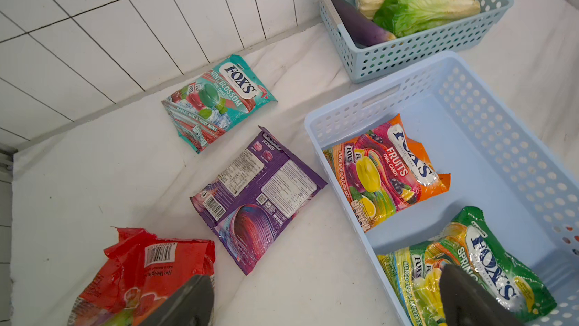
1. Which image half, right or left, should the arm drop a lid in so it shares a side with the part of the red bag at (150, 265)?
Left
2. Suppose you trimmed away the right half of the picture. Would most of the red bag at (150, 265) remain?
Yes
